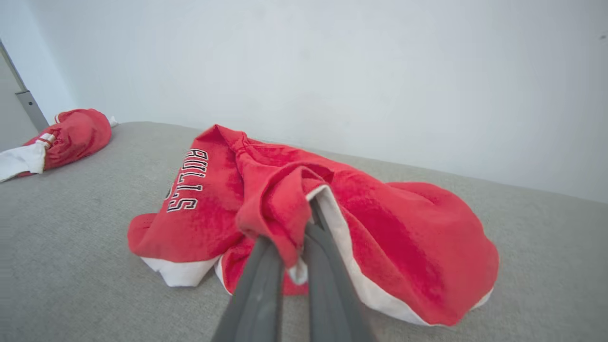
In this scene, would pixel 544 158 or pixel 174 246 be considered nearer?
pixel 174 246

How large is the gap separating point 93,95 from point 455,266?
118.3cm

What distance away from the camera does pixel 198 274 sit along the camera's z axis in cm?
18.7

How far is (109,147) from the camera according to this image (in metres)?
0.41

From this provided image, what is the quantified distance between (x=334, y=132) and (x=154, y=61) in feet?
1.83

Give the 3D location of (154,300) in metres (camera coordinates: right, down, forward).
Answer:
(-0.120, 0.089, 0.182)

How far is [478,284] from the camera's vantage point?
0.17 m

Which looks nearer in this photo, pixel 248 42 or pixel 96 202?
pixel 96 202

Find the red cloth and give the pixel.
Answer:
[280, 209]

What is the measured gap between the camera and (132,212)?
259 mm

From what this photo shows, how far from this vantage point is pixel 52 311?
17.6 centimetres

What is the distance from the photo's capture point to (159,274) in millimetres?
200

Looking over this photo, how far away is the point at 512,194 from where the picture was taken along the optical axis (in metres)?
0.30

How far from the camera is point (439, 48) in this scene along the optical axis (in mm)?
403

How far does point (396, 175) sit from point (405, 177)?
0.01 meters

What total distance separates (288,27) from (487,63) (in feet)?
1.25

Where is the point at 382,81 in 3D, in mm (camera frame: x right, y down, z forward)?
(155, -217, 464)

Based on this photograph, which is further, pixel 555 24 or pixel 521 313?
pixel 555 24
